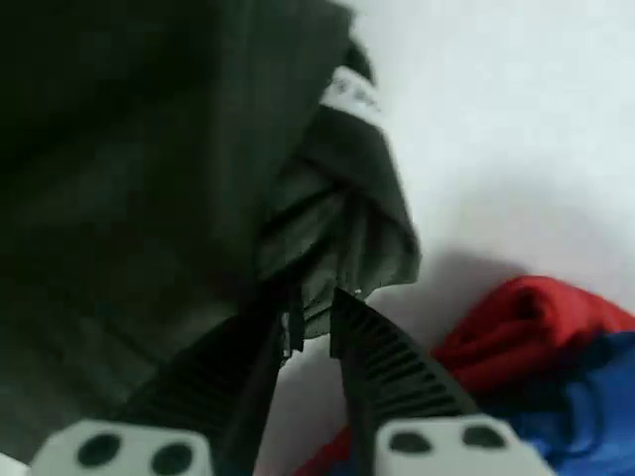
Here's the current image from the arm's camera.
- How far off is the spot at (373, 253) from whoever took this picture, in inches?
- 5.3 in
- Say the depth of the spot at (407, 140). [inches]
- 5.2 in
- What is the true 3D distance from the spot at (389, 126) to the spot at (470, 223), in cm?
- 4.1 cm
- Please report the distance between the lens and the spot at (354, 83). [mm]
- 118 mm
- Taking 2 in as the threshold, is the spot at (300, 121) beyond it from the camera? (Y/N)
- Y
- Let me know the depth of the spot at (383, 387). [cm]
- 9.2 cm
